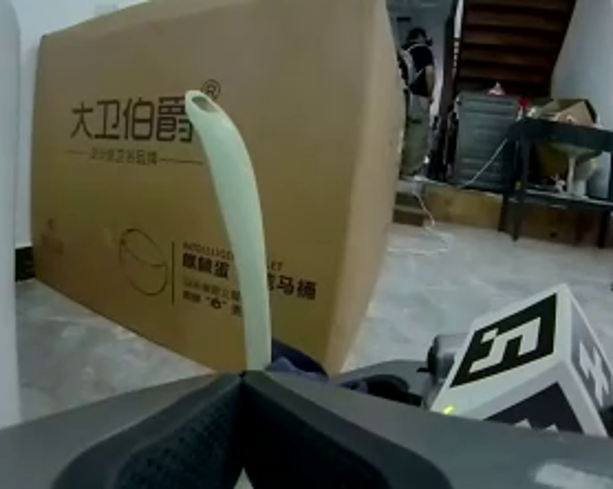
Tell me the distance from the viewpoint to the spot at [87, 95]. Give it in mm. Digits only. 522
Out of the spot at [455, 280] and the spot at [188, 280], which is closer in? spot at [188, 280]
Which one's nearer, the spot at [391, 390] or the spot at [415, 320]? spot at [391, 390]
What is the true 3D distance from the spot at [468, 40] to the spot at [188, 280], in mm? Digits only. 4196
The spot at [497, 1] from the spot at [87, 95], distance, in mm? Digits only. 3983
Can you estimate how far the spot at [415, 320] is from the spot at [455, 280], in mm? Digits only. 432
